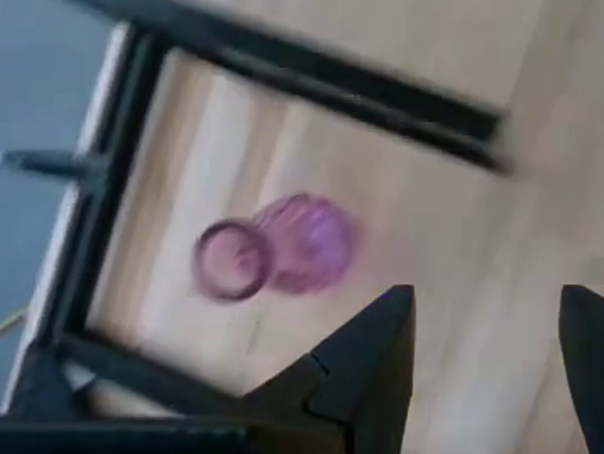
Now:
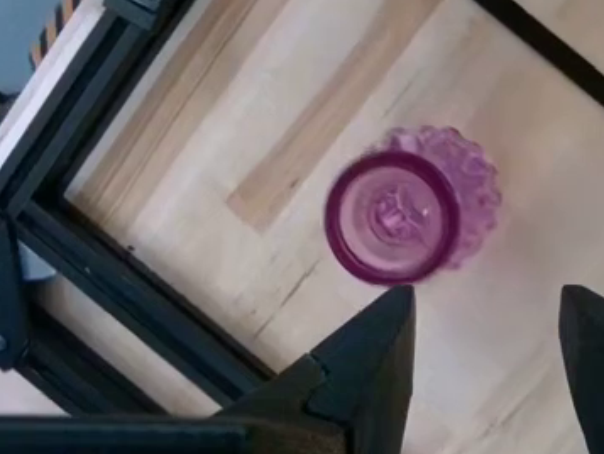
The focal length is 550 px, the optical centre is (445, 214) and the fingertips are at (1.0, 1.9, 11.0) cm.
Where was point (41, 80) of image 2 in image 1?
[51, 249]
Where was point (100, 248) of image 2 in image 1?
[118, 353]
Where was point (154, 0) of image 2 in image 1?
[104, 174]
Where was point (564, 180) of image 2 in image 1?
[405, 200]
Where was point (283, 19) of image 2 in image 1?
[192, 158]
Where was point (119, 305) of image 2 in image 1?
[138, 388]
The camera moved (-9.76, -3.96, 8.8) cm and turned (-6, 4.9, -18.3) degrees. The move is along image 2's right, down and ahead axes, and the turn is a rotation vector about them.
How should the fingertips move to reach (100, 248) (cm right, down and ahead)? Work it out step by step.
Same point in image 1: (118, 353)
Lens distortion: small
With the camera's turn undone = (118, 353) rotated by (6, -4.9, 18.3) degrees = (36, 179)
Shift in y = 179 - 248 = -69 px
Pixels from centre = 179 - 214 = -35 px
Depth = (focal length × move down - pixels from centre × move ahead) / shift = (550 × (-3.96) - (-35) × 8.8) / (-69) = (-2178 - (-308)) / (-69) = -1870 / (-69) = 27.1 cm
Right of the camera ≈ -17.2 cm
Down from the camera ≈ 1.7 cm
Offset = (right, down, depth) - fingertips = (-17.2, 1.7, 27.1) - (1.0, 1.9, 11.0) = (-18.2, -0.2, 16.1) cm
Would the fingertips close on that exact spot? no
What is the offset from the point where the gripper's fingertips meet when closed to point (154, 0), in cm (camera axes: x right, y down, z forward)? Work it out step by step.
Same point in image 1: (104, 174)
Lens distortion: small
With the camera's turn undone = (104, 174) rotated by (6, -4.9, 18.3) degrees = (69, -10)
Shift in x = 69 - 154 = -85 px
Pixels from centre = 69 - 445 = -376 px
Depth = (focal length × move right - pixels from centre × move ahead) / shift = (550 × (-9.76) - (-376) × 8.8) / (-85) = (-5368 - (-3308.8)) / (-85) = -2059.2 / (-85) = 24.2 cm
Right of the camera ≈ -13.0 cm
Down from the camera ≈ -9.5 cm
Offset = (right, down, depth) - fingertips = (-13.0, -9.5, 24.2) - (1.0, 1.9, 11.0) = (-14.0, -11.4, 13.2) cm
Would the fingertips close on that exact spot? no
